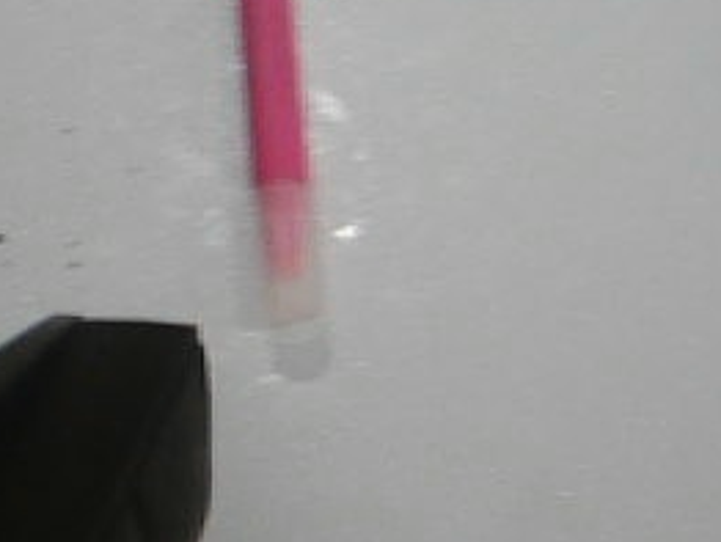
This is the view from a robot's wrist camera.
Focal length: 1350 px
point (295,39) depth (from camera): 38 cm
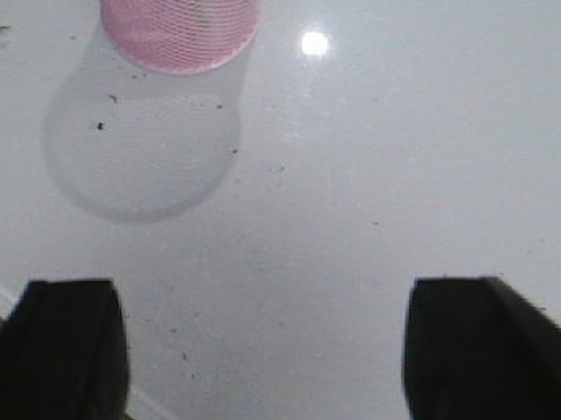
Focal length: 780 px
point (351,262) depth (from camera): 35 cm
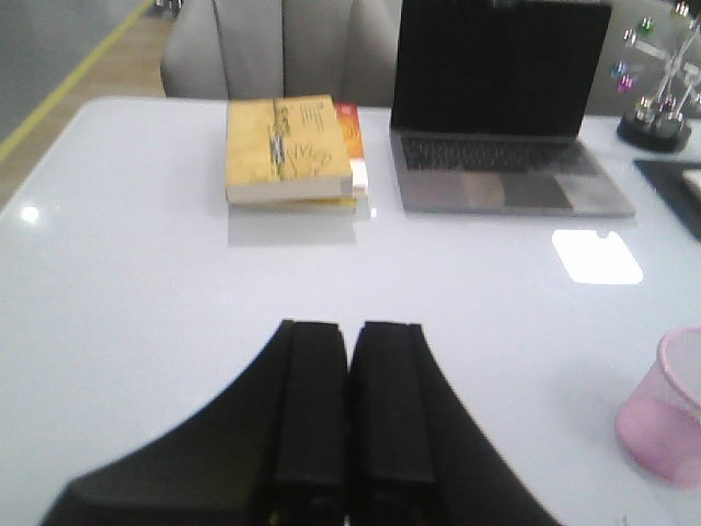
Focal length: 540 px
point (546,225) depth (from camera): 67 cm
